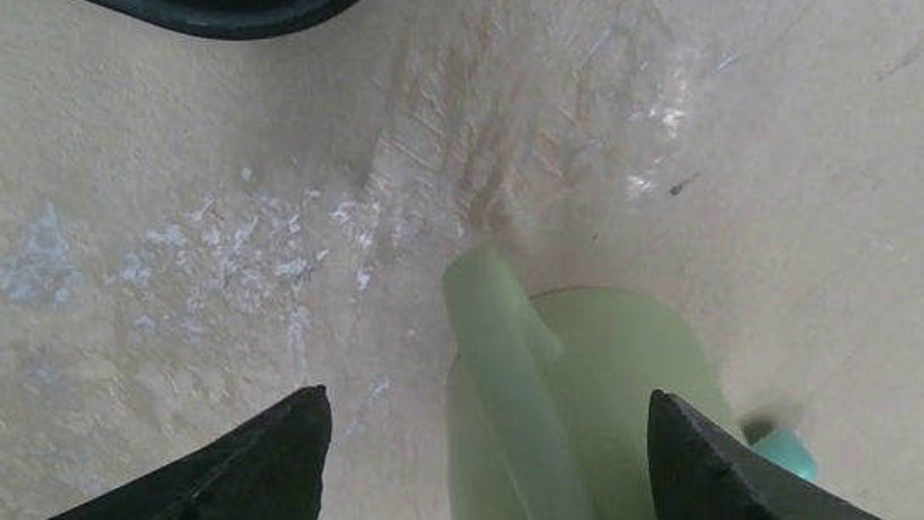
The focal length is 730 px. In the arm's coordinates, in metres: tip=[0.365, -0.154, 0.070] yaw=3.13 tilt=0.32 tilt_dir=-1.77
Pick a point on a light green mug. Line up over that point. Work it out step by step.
Light green mug: at (568, 357)
Where the gripper would land: (488, 403)
Offset right in the image ≈ 0.019 m
Offset up in the image ≈ -0.005 m (measured in the arm's xy plane; from this camera angle, the point appears above the landing spot)
Image right, in the arm's axes = (cos(yaw), sin(yaw)) = (cos(3.13), sin(3.13)) = (-1.000, 0.012)
Image up, in the arm's axes = (-sin(yaw), cos(yaw)) = (-0.012, -1.000)
Move = offset right × image right + offset up × image up = 0.019 × (-1.000, 0.012) + (-0.005) × (-0.012, -1.000) = (-0.019, 0.005) m
New position = tip + move = (0.365, -0.154) + (-0.019, 0.005) = (0.346, -0.149) m
Distance to move = √((-0.019)² + 0.005²) = 0.01965 m
Already lined up (within 0.02 m)? 0.01965 < 0.02, so yes
